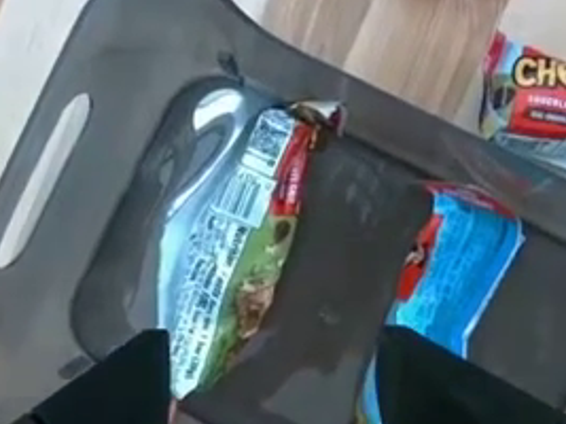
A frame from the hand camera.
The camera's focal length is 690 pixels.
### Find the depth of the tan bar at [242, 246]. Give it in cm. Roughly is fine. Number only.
22

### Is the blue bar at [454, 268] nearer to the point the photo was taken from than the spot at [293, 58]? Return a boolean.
True

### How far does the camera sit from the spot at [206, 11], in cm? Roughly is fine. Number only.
26

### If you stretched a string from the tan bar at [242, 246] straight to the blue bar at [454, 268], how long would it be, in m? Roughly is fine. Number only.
0.07

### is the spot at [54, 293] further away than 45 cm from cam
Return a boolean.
False

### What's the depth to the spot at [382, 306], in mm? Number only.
250

